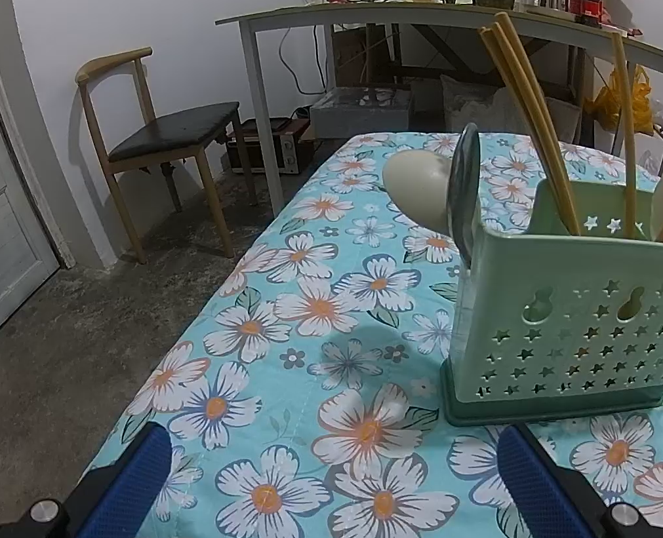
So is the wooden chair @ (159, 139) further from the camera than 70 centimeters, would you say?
Yes.

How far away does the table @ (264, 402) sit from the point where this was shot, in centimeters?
26.1 centimeters.

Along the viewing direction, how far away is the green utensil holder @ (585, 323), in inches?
7.1 inches.

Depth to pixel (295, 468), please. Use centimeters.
22.0 centimeters.

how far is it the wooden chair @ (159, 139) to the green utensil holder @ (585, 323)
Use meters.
1.190 meters.

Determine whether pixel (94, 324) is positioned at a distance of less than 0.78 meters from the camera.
No.

